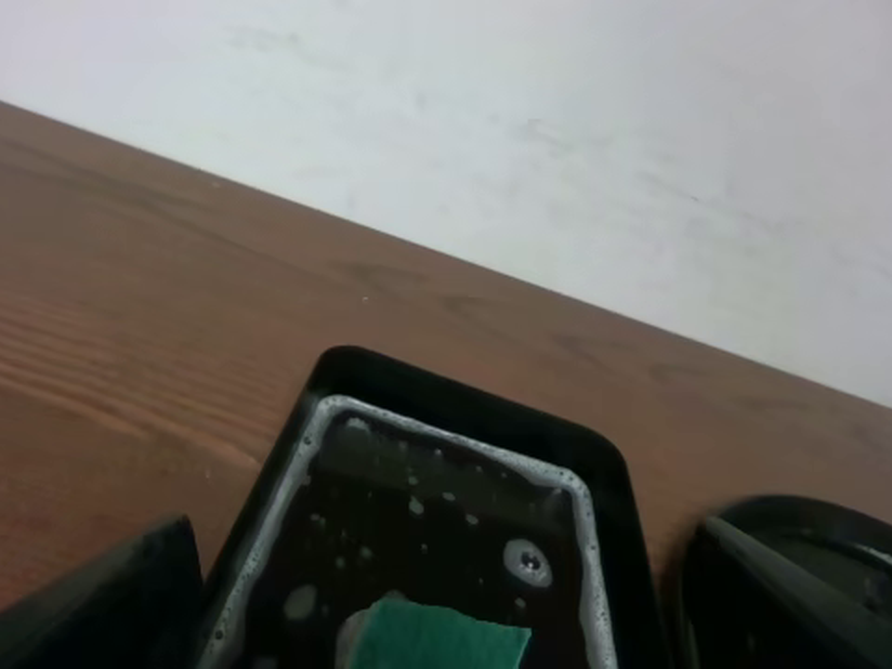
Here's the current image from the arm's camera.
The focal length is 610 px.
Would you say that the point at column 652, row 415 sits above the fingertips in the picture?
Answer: Yes.
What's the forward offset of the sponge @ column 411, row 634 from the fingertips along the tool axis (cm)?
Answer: 8.2 centimeters or so.
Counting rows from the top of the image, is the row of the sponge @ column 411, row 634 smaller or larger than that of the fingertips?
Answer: The row number is larger for the sponge @ column 411, row 634.
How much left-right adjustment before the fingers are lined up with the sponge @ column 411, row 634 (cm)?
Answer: Should be 1.1 centimeters to the left.
